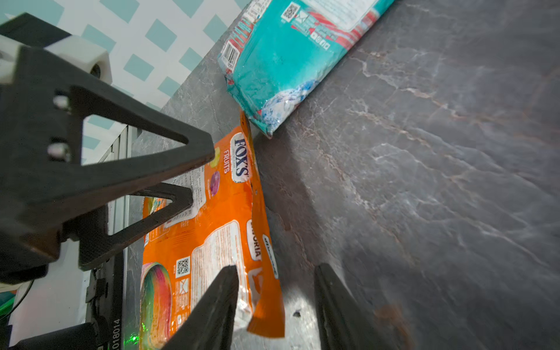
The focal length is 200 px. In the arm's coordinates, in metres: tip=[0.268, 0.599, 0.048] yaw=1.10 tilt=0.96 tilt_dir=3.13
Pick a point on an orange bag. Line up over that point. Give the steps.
Orange bag: at (218, 235)
Where the gripper would land: (303, 274)
Gap right in the picture ≈ -0.049 m
Gap up in the picture ≈ 0.021 m
Picture right, in the arm's axes = (cos(yaw), sin(yaw)) = (cos(1.10), sin(1.10)) = (0.454, 0.891)
Picture up, in the arm's axes = (-sin(yaw), cos(yaw)) = (-0.891, 0.454)
Move = gap right · picture right + gap up · picture up = -0.049 · (0.454, 0.891) + 0.021 · (-0.891, 0.454) = (-0.041, -0.034) m
New position = tip + move = (0.268, 0.599) + (-0.041, -0.034) = (0.227, 0.565) m
Distance to move = √((-0.041)² + (-0.034)²) = 0.053 m
Lined up before moving (within 0.02 m)? 0.053 ≥ 0.02, so no
